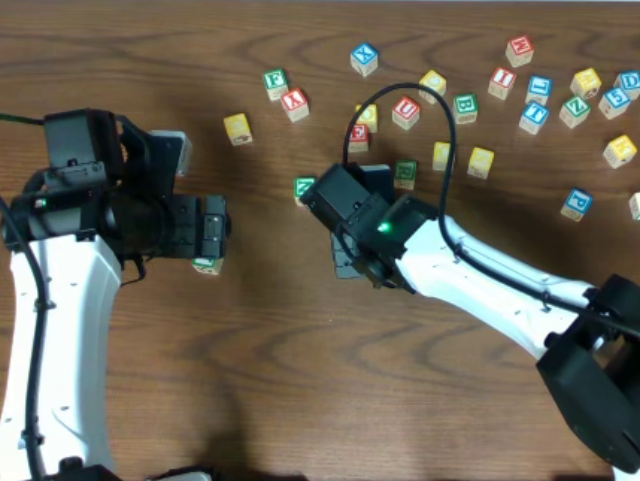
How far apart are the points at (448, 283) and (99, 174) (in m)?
0.308
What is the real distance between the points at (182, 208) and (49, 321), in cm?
24.9
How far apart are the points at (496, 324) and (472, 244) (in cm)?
7.0
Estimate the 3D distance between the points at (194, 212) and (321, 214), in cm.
12.7
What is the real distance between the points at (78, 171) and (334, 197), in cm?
23.0
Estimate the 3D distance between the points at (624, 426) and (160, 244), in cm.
46.2
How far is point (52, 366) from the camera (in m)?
0.439
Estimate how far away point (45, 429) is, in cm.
41.4
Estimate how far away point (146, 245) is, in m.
0.653
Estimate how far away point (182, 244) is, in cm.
69.2
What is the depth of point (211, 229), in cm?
70.8
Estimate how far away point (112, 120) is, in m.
0.611
